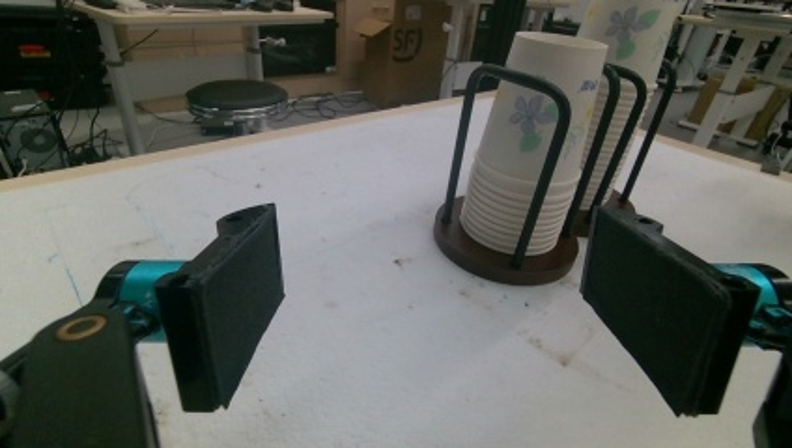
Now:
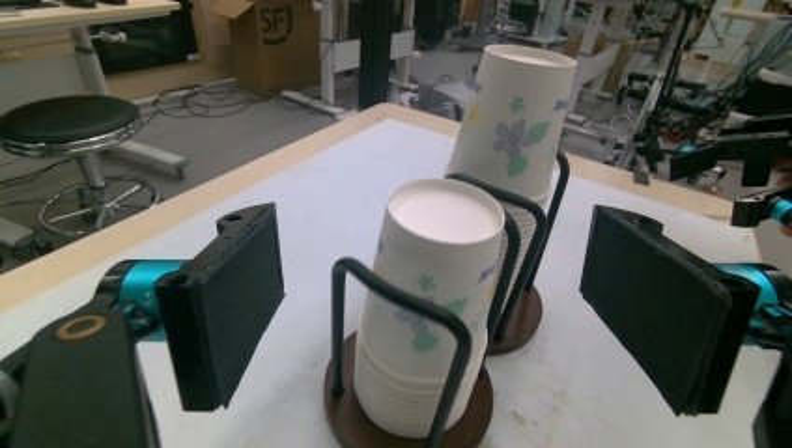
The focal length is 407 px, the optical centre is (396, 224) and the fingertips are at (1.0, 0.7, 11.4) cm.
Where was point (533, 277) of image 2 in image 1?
[628, 193]
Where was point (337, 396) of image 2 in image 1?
[446, 223]
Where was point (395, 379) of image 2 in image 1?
[498, 183]
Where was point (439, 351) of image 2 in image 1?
[539, 152]
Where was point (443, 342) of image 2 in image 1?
[545, 140]
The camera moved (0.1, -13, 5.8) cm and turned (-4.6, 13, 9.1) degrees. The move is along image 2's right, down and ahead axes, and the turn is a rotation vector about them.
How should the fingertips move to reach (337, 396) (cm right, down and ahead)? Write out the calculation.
In image 1: (446, 223)
Lens distortion: small
Without the rotation = (446, 223) rotated by (4.6, -13, -9.1) degrees = (350, 190)
Shift in y = 190 − 396 = -206 px
Pixels from centre = 190 − 224 = -34 px
Depth = (focal length × move down − pixels from centre × move ahead) / shift = (407 × (-13) − (-34) × 5.8) / (-206) = (-5291 − (-197.2)) / (-206) = -5093.8 / (-206) = 24.7 cm
Right of the camera ≈ -3.6 cm
Down from the camera ≈ 10.6 cm
From the fingertips = (right, down, depth) − fingertips = (-3.6, 10.6, 24.7) − (1.0, 0.7, 11.4) = (-4.6, 9.9, 13.3) cm
Between the fingers? no
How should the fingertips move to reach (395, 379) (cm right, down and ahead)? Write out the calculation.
In image 1: (498, 183)
Lens distortion: small
Without the rotation = (498, 183) rotated by (4.6, -13, -9.1) degrees = (394, 143)
Shift in y = 143 − 379 = -236 px
Pixels from centre = 143 − 224 = -81 px
Depth = (focal length × move down − pixels from centre × move ahead) / shift = (407 × (-13) − (-81) × 5.8) / (-236) = (-5291 − (-469.8)) / (-236) = -4821.2 / (-236) = 20.4 cm
Right of the camera = (x − centre x) × depth / focal length = (395 − 396) × 20.4 / 407 = -0.1 cm
Down from the camera = (y − centre y) × depth / focal length = (379 − 224) × 20.4 / 407 = 7.8 cm
From the fingertips = (right, down, depth) − fingertips = (-0.1, 7.8, 20.4) − (1.0, 0.7, 11.4) = (-1.1, 7.1, 9.0) cm
Between the fingers? no
